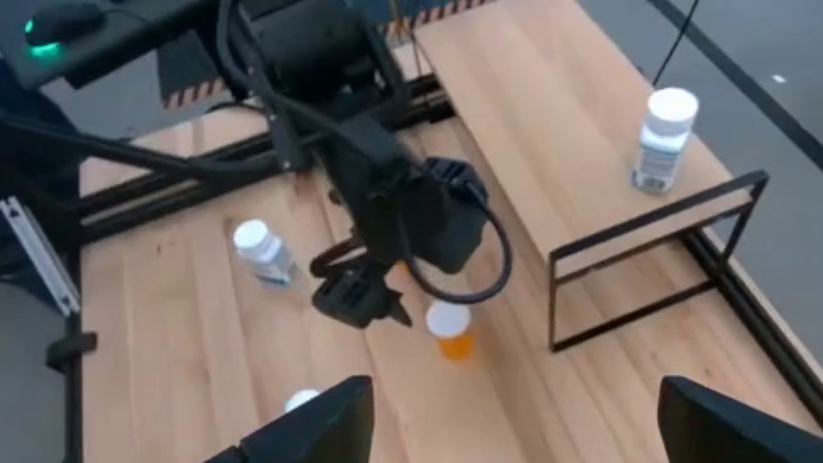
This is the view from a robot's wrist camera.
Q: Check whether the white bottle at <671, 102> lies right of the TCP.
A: yes
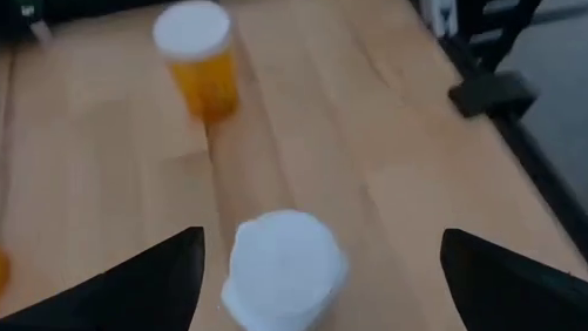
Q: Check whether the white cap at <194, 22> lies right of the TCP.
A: no
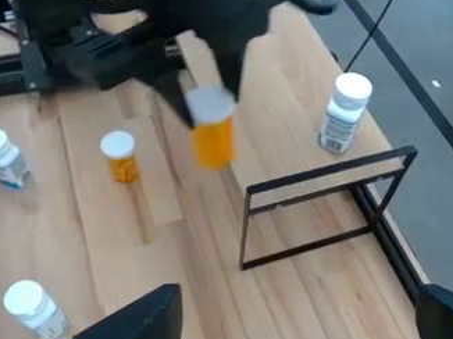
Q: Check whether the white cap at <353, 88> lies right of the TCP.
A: yes
